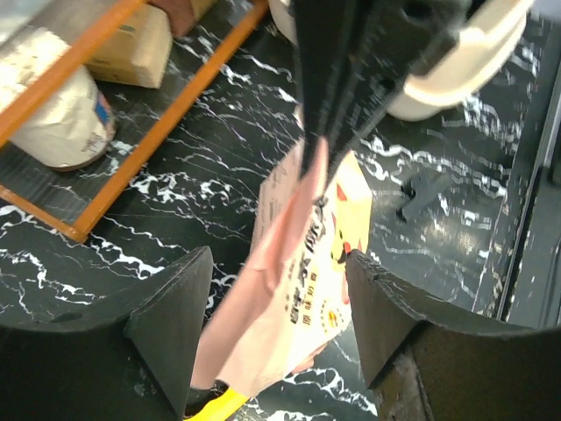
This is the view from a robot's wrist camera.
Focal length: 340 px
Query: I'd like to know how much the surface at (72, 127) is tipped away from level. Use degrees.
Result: 85
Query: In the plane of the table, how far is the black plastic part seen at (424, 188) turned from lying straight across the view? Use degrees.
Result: 40
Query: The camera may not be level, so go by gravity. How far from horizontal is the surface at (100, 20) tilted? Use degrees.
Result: 15
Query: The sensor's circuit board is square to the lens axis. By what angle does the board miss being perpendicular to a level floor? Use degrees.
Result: 70
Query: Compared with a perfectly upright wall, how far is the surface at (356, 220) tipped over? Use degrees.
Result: 42
